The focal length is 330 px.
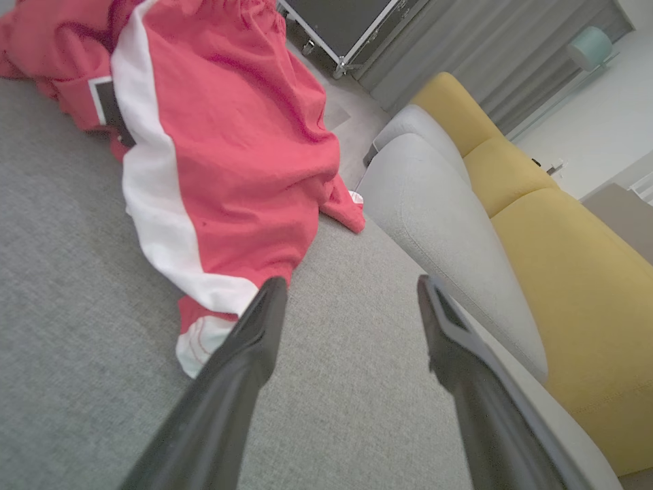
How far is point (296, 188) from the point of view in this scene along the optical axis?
23.6cm

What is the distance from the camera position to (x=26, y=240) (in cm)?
15.2

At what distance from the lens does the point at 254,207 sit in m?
0.199

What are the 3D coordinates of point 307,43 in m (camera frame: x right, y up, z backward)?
(-0.130, 1.451, -2.459)

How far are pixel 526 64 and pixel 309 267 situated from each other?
384.3cm

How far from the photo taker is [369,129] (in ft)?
8.062

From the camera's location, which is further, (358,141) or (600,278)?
(358,141)

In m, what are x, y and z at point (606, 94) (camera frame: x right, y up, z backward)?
(2.081, 1.130, -2.312)

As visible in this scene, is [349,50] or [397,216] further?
[349,50]

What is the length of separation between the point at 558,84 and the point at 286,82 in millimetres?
3948

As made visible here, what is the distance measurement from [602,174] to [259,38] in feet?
7.009

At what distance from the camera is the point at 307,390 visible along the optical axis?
0.192 metres

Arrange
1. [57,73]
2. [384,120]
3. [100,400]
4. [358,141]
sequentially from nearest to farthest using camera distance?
[100,400] < [57,73] < [358,141] < [384,120]

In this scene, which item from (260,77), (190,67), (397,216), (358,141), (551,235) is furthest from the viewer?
(358,141)

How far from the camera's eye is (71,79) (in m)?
0.168

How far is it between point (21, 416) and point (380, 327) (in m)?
0.220

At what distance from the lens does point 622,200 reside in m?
1.465

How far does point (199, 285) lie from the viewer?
0.525 feet

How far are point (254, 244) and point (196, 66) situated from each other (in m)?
0.113

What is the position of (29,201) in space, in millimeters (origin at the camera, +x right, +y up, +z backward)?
(-139, 21, -162)

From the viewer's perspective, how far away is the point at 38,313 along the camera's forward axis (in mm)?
138

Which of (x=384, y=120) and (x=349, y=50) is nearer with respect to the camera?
(x=349, y=50)
